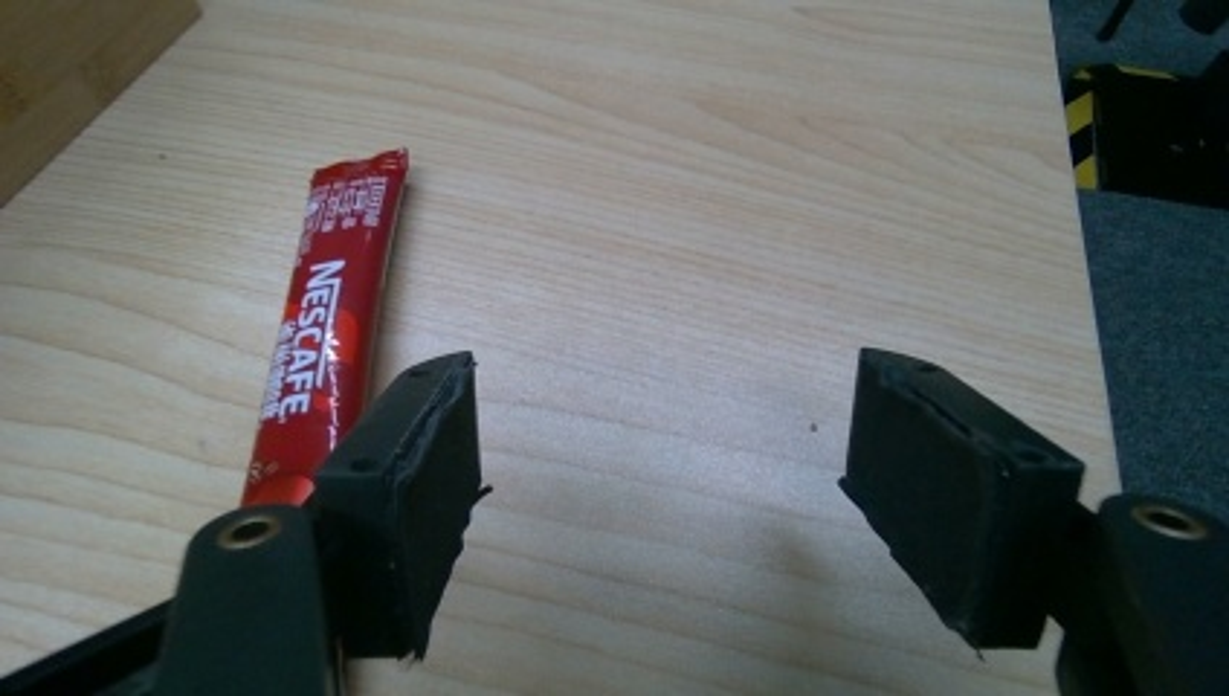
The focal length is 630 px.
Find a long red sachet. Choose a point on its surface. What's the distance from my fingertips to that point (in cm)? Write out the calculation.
Where the fingertips would meet: pixel (663, 384), depth: about 11.2 cm
Long red sachet: pixel (326, 334), depth: about 13.2 cm
Ahead = object depth - fingertip depth = 13.2 - 11.2 = 2.0 cm
Right of the fingertips: about -6.9 cm
Down from the fingertips: about -0.9 cm
Straight-line distance = sqrt(ahead^2 + right^2 + down^2) = sqrt(2.0^2 + (-6.9)^2 + (-0.9)^2) = 7.2 cm
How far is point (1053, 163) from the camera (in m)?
0.169
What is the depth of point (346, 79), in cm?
19.6
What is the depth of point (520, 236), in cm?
16.0
